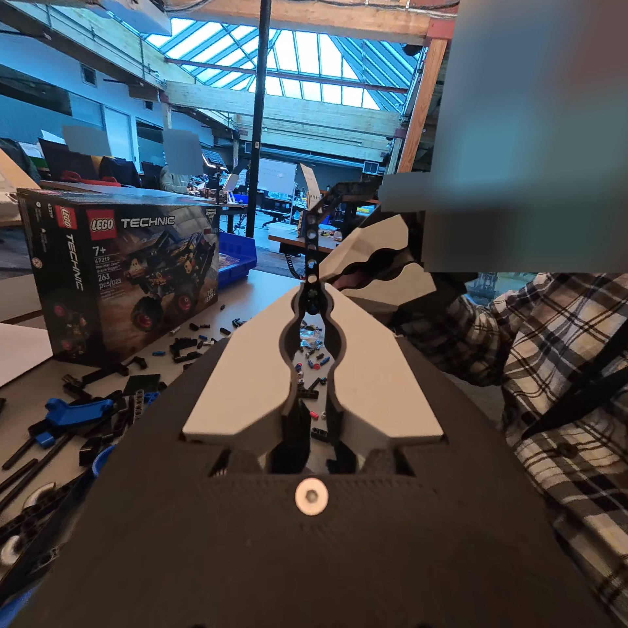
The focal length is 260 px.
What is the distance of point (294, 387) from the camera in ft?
0.25

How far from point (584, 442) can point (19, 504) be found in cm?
42.6

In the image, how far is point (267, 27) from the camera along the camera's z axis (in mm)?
1279

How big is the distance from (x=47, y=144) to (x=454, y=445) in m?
3.61

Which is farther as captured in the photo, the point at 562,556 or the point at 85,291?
the point at 85,291

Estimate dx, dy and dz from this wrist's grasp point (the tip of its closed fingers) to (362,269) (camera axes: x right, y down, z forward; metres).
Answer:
(0.035, -0.017, 0.041)

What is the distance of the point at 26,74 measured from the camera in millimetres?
4744

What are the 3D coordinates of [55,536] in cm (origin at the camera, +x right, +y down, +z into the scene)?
(-17.0, 14.7, 17.4)

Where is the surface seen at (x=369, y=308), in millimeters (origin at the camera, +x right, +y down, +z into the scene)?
(35, -3, 169)

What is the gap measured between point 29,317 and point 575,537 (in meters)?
0.66

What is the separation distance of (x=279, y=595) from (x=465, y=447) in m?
0.05

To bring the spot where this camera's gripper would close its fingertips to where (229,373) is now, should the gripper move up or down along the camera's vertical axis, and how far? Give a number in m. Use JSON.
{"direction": "down", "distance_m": 0.034}

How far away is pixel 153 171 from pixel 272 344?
425.5cm

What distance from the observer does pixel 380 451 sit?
6.0cm

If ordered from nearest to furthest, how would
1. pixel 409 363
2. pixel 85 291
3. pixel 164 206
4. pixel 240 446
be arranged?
pixel 240 446 → pixel 409 363 → pixel 85 291 → pixel 164 206

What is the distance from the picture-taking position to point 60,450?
22.4 centimetres

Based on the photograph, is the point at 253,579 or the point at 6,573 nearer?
the point at 253,579

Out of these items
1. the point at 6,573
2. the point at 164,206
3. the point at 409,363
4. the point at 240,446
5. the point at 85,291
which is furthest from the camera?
the point at 164,206

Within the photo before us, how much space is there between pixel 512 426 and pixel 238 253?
0.69 meters

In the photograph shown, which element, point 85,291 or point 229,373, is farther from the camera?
point 85,291

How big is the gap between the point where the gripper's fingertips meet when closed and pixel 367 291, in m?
0.04

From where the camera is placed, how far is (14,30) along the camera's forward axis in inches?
180.44

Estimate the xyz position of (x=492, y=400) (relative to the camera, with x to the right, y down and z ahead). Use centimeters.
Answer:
(31.2, 15.2, 46.2)

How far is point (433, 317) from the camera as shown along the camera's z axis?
30.8cm

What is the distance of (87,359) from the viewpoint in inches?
12.48

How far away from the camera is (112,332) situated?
1.028 feet

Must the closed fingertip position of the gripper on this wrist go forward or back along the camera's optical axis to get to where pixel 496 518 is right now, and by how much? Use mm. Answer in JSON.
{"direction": "back", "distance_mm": 102}
